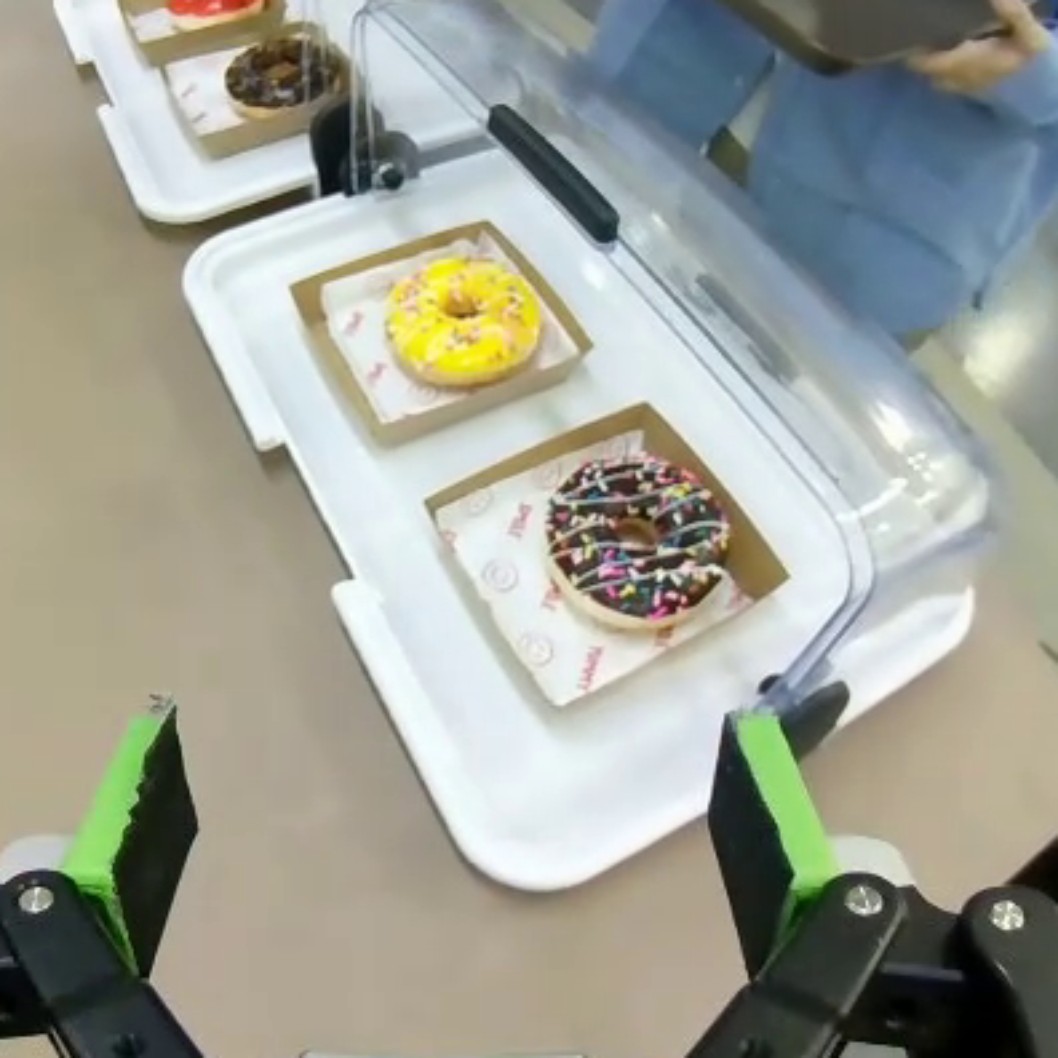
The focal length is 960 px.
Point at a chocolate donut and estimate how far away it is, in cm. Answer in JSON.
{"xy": [637, 530], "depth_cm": 46.2}
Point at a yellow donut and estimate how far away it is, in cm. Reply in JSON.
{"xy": [463, 316], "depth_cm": 56.6}
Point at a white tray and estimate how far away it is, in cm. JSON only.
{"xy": [546, 794], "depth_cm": 42.1}
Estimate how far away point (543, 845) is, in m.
0.40
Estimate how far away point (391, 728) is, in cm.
45.1
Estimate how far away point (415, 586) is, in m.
0.49
